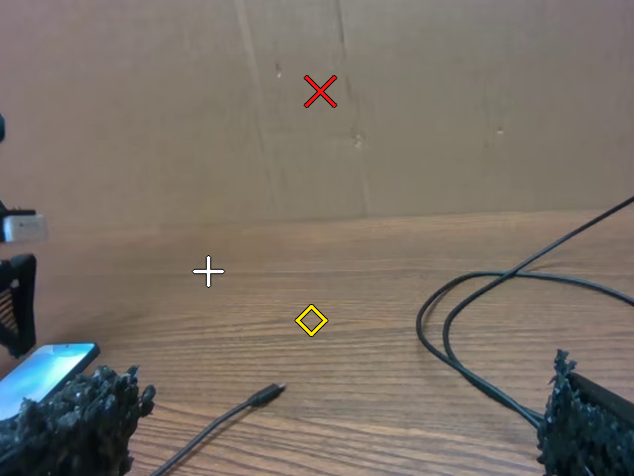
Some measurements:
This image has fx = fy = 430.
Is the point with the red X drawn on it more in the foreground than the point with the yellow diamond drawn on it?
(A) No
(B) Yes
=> A
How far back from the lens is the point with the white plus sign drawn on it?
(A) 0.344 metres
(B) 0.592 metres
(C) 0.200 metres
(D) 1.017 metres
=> B
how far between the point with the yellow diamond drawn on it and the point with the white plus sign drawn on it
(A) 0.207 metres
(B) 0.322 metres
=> A
